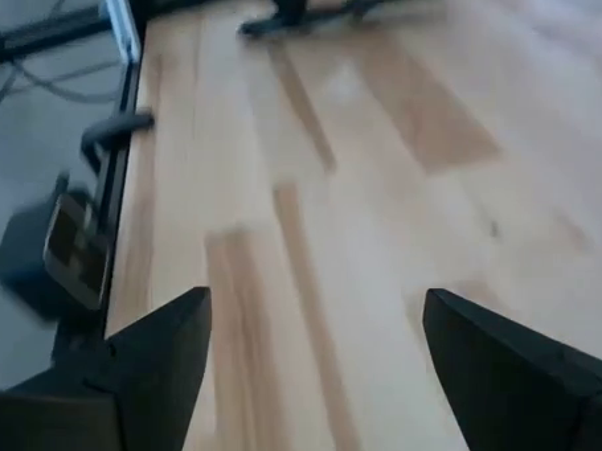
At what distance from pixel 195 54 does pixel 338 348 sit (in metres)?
0.356

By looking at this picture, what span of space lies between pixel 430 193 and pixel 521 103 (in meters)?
0.099

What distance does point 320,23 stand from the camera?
16.50 inches

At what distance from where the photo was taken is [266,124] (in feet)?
1.023

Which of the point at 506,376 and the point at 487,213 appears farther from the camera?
the point at 487,213

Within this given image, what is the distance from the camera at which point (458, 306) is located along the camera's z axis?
94mm

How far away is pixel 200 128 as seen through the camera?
0.326 metres

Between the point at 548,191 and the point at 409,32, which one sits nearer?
the point at 548,191

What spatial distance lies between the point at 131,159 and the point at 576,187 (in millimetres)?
280

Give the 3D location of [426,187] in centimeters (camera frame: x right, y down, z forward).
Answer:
(6.8, -2.1, 23.8)

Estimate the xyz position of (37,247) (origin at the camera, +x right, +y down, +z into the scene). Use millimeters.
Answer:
(-112, 10, 177)

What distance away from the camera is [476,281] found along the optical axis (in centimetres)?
19.1

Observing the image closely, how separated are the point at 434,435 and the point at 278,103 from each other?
0.253 metres

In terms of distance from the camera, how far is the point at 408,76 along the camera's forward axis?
32.4cm

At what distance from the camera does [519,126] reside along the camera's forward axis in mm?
260

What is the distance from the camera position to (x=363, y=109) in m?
0.304

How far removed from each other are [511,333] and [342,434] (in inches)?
3.81

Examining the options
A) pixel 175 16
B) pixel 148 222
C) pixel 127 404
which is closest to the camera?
pixel 127 404

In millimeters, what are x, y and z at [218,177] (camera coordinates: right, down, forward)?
(-54, -31, 278)

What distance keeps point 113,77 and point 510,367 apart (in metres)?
0.457

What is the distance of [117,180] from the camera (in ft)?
0.978

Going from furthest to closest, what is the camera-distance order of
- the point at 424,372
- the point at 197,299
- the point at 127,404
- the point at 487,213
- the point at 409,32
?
the point at 409,32
the point at 487,213
the point at 424,372
the point at 197,299
the point at 127,404

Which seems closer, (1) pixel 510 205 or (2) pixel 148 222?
(1) pixel 510 205
